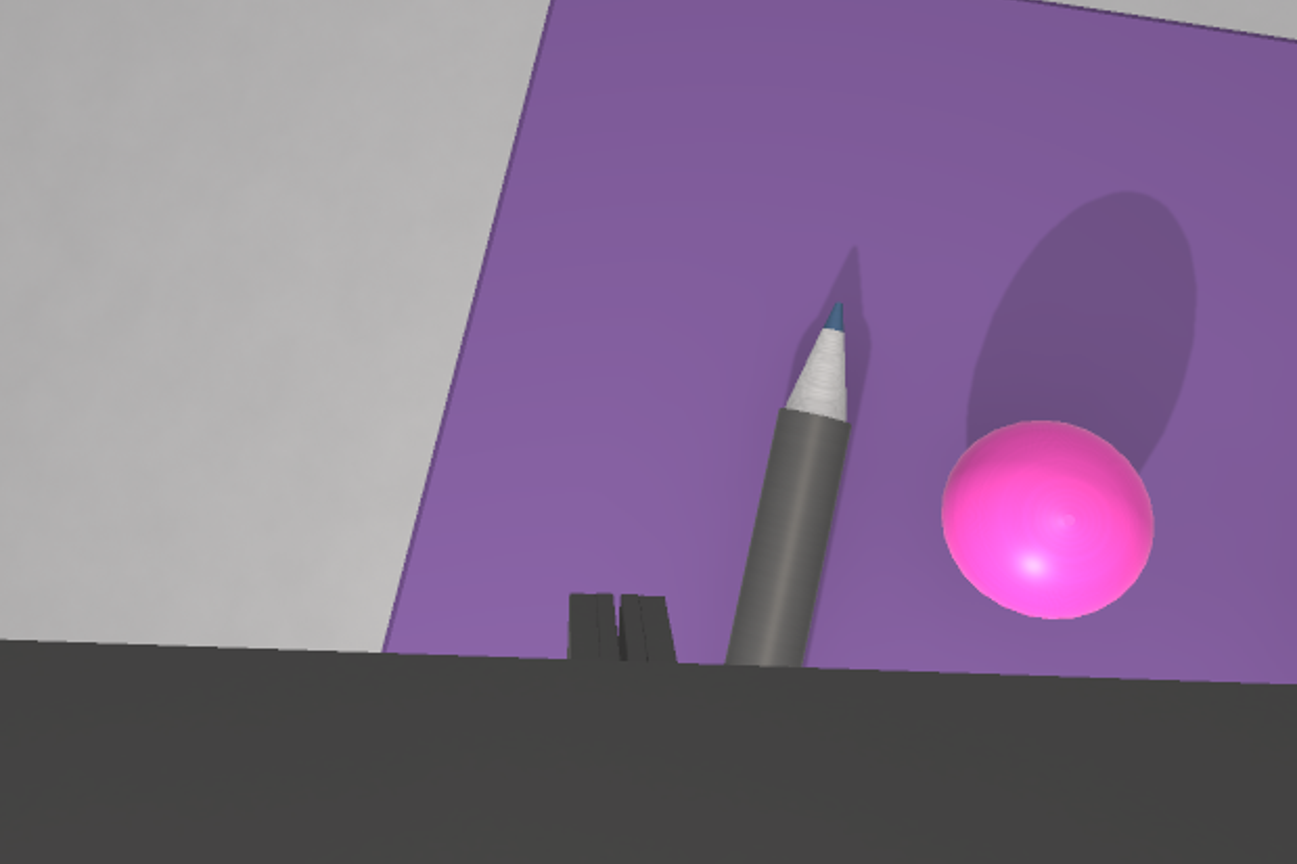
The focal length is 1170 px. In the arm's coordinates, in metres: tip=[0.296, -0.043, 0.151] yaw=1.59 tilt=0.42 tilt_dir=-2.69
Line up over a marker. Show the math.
Marker: at (795, 511)
Going straight down, the gripper lands at: (687, 561)
Error right in the image: about 0.026 m
Error up in the image: about 0.013 m
Image right, in the arm's axes = (cos(yaw), sin(yaw)) = (cos(1.59), sin(1.59)) = (-0.019, 1.000)
Image up, in the arm's axes = (-sin(yaw), cos(yaw)) = (-1.000, -0.019)
Move = error right * image right + error up * image up = 0.026 * (-0.019, 1.000) + 0.013 * (-1.000, -0.019) = (-0.013, 0.026) m
Goal = tip + move = (0.296, -0.043) + (-0.013, 0.026) = (0.283, -0.017) m
Distance to move = sqrt((-0.013)^2 + 0.026^2) = 0.029 m
Lined up to begin with (within 0.02 m)? 0.029 >= 0.02, so no
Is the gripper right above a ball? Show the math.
Ball: at (1047, 519)
Going straight down, the gripper lands at: (687, 561)
Error right in the image: about 0.075 m
Error up in the image: about 0.015 m
Image right, in the arm's axes = (cos(yaw), sin(yaw)) = (cos(1.59), sin(1.59)) = (-0.019, 1.000)
Image up, in the arm's axes = (-sin(yaw), cos(yaw)) = (-1.000, -0.019)
Move = error right * image right + error up * image up = 0.075 * (-0.019, 1.000) + 0.015 * (-1.000, -0.019) = (-0.016, 0.075) m
Goal = tip + move = (0.296, -0.043) + (-0.016, 0.075) = (0.280, 0.032) m
Distance to move = sqrt((-0.016)^2 + 0.075^2) = 0.077 m
Lined up (within 0.02 m)? 0.077 >= 0.02, so no
